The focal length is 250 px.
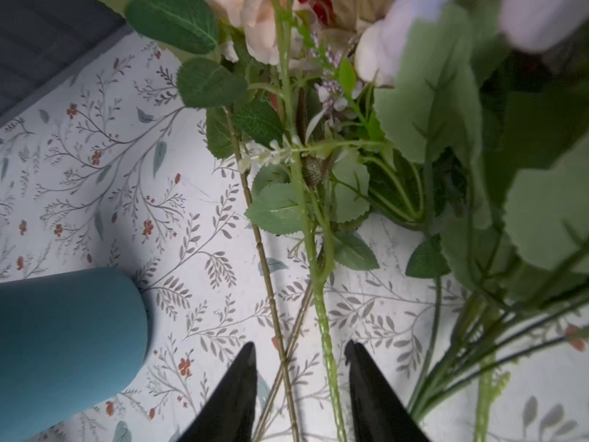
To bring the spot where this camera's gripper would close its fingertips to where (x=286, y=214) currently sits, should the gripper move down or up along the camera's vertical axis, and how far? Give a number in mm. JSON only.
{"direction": "up", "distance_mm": 52}

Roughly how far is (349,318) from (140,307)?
0.168 metres

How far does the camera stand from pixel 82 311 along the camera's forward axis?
176mm

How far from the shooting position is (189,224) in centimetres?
20.8

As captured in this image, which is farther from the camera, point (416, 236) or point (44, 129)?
point (44, 129)

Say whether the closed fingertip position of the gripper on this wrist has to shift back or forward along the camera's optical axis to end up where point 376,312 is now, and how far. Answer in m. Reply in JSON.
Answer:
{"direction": "forward", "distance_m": 0.050}

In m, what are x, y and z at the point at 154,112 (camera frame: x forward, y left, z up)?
(0.234, 0.130, 0.095)

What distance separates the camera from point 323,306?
13.8 cm

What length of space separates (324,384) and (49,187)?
1.165 feet

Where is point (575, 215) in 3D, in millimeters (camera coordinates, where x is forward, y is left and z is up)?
(57, -68, 1)

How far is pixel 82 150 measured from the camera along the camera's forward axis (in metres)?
0.274

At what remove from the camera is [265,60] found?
0.144 meters

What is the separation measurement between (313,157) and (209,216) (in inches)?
4.10

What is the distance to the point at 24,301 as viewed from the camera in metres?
0.158

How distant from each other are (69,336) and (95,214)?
13.2cm

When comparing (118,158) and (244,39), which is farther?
(118,158)

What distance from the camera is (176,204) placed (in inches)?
8.46

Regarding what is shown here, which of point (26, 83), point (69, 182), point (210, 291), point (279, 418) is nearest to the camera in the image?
point (279, 418)

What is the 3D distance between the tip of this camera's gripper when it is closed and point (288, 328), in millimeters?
75

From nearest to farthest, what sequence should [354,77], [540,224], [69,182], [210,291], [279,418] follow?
[540,224] → [354,77] → [279,418] → [210,291] → [69,182]

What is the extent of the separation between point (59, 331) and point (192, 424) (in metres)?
0.155

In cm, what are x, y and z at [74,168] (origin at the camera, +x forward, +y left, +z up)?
(27.7, 23.8, 5.3)

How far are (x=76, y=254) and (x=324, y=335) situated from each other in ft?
0.900

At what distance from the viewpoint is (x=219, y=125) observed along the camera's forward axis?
191 mm

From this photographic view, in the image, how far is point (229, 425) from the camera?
2.52 inches

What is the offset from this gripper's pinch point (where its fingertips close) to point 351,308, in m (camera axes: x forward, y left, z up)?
(0.056, -0.032, -0.002)

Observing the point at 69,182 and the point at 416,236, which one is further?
the point at 69,182
